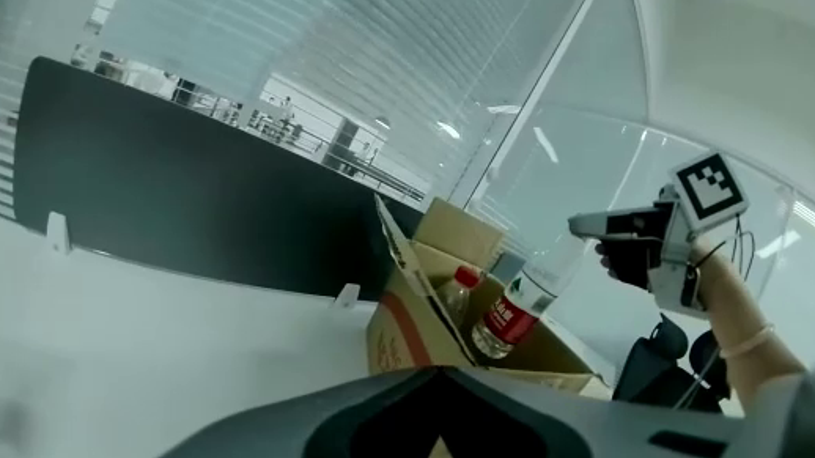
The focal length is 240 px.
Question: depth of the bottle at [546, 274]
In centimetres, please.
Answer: Roughly 25.6 cm from the viewpoint.

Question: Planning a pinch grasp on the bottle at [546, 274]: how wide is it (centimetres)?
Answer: Looks like 5.3 cm.

